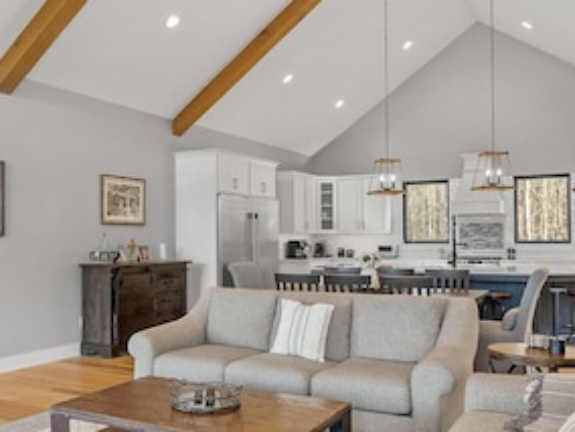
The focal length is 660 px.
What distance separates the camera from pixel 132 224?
7.34 meters

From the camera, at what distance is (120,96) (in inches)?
280

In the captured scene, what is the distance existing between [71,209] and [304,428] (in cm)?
449

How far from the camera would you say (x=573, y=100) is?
31.7 ft

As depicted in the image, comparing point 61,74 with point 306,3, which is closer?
point 61,74

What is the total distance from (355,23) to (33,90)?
14.1 ft

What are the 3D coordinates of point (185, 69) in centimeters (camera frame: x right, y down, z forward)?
(-117, -163, 743)

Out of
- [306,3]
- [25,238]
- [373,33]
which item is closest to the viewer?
[25,238]

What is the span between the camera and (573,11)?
25.0ft

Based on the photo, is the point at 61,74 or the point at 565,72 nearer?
the point at 61,74

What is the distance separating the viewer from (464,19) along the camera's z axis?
10.0 meters

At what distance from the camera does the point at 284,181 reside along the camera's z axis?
10.2 m

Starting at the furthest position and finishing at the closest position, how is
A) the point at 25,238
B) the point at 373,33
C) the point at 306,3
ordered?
the point at 373,33 > the point at 306,3 > the point at 25,238

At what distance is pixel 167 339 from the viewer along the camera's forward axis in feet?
13.9

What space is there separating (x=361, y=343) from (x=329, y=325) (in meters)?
0.23

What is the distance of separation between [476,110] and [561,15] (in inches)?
96.4

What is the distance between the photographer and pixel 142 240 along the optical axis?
753 centimetres

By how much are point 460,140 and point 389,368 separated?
7187mm

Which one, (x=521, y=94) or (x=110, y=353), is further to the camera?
(x=521, y=94)

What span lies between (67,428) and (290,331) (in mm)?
1586

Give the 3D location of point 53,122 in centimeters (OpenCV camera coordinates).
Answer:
(-229, -90, 631)

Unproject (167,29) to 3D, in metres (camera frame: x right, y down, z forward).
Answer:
(-1.21, -1.84, 6.56)

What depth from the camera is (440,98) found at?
10.6m
